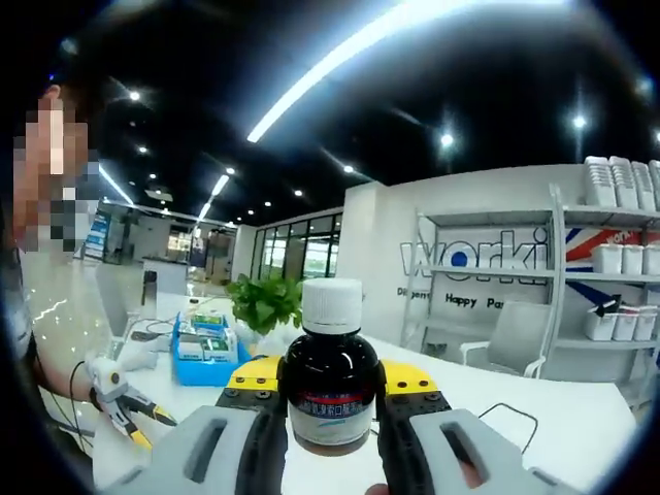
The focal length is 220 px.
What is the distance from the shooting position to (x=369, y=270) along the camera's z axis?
3.13 meters

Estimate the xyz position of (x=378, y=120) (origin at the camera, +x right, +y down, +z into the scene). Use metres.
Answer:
(0.452, -1.515, 2.103)

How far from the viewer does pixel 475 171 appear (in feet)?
7.46

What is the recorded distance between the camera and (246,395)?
0.208 feet

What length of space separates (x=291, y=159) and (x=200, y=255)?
422.9 cm

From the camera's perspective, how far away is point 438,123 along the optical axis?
6.240ft

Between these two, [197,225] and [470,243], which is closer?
[470,243]

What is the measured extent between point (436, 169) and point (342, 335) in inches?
125.67

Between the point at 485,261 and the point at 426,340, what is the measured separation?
1186 millimetres

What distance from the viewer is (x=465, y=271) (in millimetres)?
1770

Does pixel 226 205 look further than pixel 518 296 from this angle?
Yes

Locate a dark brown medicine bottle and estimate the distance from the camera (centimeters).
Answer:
(331,380), 7.9 centimeters

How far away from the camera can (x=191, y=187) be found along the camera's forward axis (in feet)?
14.34

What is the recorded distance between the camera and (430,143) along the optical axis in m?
2.28

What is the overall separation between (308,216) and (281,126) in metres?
3.29

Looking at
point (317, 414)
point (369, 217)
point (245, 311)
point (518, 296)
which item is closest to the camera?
point (317, 414)

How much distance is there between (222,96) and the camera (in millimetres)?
1761

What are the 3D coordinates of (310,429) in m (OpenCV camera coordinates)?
(-0.013, 0.084, 0.079)
